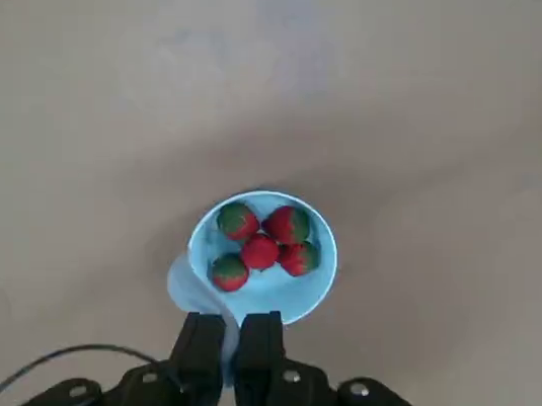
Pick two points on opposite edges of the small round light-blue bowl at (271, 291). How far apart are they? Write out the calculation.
Actual size: about 11.6 cm
Edges: (215, 206), (315, 306)
Size in the image = sqrt((315 - 215)^2 + (306 - 206)^2) = 141 px
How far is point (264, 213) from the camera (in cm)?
33.8
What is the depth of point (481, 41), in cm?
32.0
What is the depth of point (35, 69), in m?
0.30
